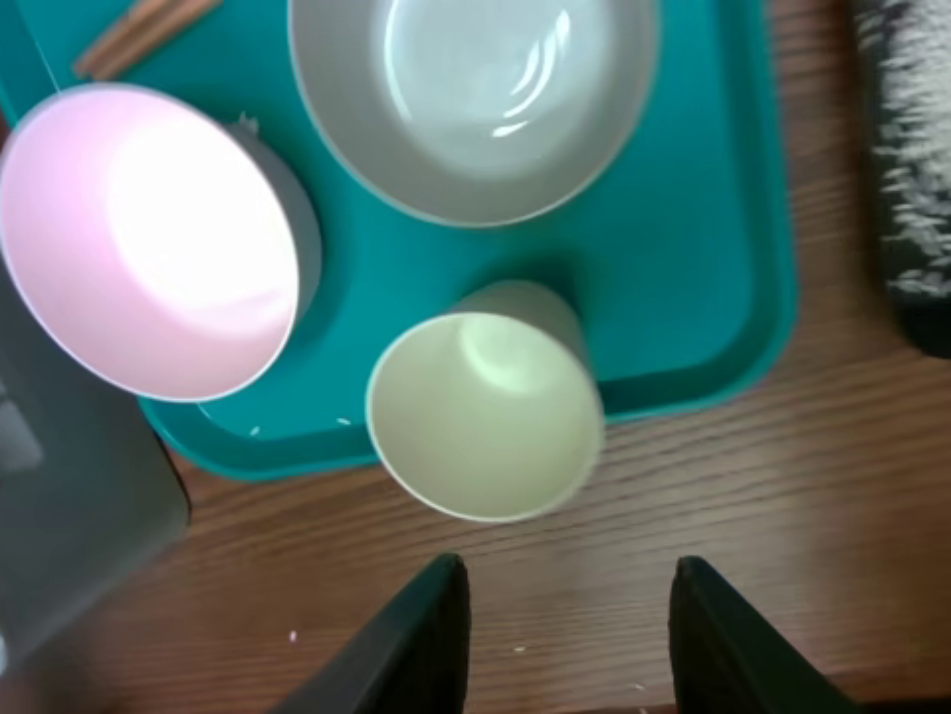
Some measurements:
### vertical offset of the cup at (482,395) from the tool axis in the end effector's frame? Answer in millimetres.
down 46

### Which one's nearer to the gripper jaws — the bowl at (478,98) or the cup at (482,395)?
cup

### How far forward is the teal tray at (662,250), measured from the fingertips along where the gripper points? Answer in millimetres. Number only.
193

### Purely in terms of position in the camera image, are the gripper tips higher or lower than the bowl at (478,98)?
lower

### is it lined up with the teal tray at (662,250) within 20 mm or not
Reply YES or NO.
NO

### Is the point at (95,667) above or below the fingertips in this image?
below

